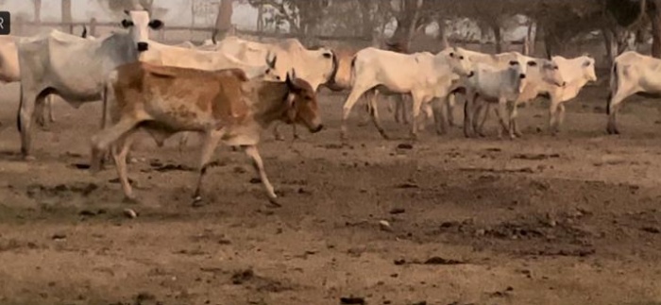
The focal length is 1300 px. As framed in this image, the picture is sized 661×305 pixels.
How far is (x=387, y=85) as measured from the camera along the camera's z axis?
2314 cm

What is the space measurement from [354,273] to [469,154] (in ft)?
32.0

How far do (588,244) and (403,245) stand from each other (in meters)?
1.60

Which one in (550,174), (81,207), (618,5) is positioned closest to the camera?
(81,207)

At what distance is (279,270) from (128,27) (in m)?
8.26

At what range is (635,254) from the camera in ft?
35.3

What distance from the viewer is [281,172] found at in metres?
16.5

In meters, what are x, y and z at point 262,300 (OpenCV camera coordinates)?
(-0.45, 0.99, 8.73)

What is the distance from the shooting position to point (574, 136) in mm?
23484

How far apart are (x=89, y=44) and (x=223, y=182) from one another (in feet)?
11.4

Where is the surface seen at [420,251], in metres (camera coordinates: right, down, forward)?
(0.75, 0.82, 10.77)

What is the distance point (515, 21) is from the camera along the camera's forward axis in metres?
55.8

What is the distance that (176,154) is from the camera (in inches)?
733

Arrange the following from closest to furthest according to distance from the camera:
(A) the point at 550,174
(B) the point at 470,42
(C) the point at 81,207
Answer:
(C) the point at 81,207, (A) the point at 550,174, (B) the point at 470,42

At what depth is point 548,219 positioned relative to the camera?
40.2 ft

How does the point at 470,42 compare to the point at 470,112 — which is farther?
the point at 470,42

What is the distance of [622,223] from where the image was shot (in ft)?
40.3

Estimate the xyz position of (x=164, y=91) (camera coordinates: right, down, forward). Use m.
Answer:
(-1.72, -0.64, 13.48)

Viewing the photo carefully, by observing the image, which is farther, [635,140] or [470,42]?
[470,42]

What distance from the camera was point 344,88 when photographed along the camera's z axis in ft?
86.3

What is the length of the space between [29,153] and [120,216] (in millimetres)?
5728

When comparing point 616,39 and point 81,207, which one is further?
point 616,39

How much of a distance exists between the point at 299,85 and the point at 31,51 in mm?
4707
